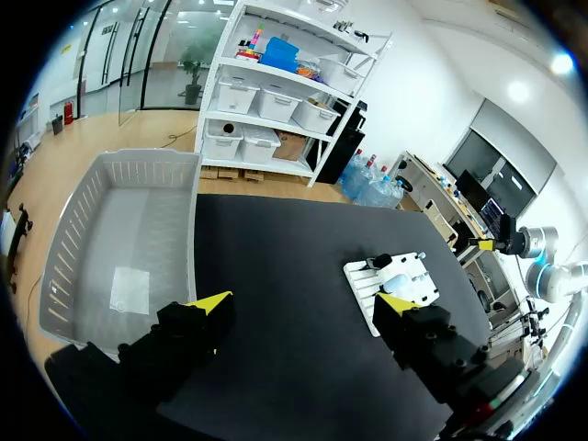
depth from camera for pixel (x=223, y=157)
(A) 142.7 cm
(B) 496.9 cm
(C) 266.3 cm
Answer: (A) 142.7 cm
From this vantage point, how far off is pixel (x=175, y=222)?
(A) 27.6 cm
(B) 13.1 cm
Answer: (A) 27.6 cm
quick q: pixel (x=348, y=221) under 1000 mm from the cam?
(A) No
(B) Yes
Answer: (B) Yes
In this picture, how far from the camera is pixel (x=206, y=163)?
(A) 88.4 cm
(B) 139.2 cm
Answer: (B) 139.2 cm
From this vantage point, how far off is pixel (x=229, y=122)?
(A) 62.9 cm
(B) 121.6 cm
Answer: (B) 121.6 cm
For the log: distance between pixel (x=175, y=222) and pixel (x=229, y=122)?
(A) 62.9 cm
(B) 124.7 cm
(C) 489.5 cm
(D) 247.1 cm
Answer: (B) 124.7 cm
